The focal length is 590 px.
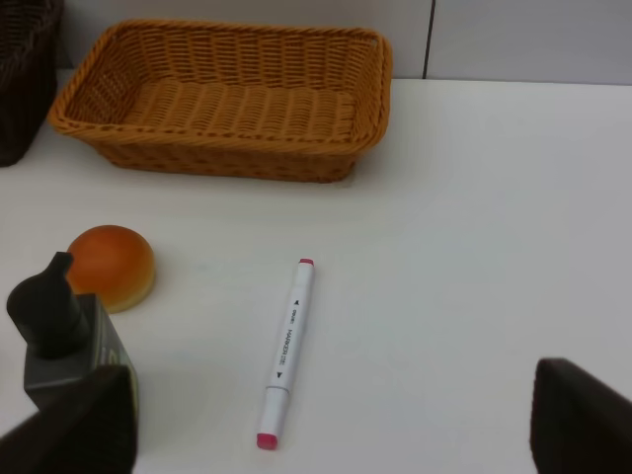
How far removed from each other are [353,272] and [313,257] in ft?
0.120

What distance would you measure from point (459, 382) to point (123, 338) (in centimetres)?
24.7

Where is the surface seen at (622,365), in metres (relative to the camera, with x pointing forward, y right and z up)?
(0.422, 0.217, -0.087)

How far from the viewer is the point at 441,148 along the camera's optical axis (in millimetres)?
586

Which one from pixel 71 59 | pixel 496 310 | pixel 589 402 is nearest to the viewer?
pixel 589 402

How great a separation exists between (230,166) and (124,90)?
18.1 centimetres

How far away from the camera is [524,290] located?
0.468 metres

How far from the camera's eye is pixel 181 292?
1.557 ft

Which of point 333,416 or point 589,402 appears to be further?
point 333,416

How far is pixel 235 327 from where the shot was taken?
1.480ft

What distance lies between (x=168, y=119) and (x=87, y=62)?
0.092 m

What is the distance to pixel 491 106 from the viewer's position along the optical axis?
2.066ft

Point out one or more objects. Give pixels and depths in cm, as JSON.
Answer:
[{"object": "dark basket", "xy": [25, 74], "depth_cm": 54.8}, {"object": "pump bottle", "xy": [58, 341], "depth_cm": 31.3}]

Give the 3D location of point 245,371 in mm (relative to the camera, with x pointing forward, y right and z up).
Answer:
(426, -49, -93)

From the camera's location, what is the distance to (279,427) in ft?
1.264

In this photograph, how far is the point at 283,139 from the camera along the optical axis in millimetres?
497

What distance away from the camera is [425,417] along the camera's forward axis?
0.400 meters

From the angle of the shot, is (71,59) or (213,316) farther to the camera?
(71,59)
